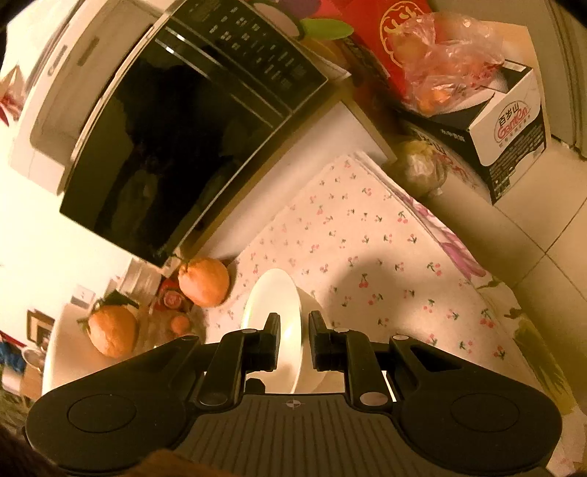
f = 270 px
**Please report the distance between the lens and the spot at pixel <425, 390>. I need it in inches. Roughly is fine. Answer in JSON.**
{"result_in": 2}

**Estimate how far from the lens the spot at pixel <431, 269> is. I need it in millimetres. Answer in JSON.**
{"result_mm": 260}

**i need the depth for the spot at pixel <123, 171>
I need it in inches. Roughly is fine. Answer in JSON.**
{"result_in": 14}

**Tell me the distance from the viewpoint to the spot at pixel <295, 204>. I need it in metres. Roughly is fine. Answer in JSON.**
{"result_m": 0.49}

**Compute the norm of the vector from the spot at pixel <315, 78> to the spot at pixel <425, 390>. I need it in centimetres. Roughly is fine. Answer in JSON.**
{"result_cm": 42}

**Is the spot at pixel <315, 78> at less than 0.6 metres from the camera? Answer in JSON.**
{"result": true}

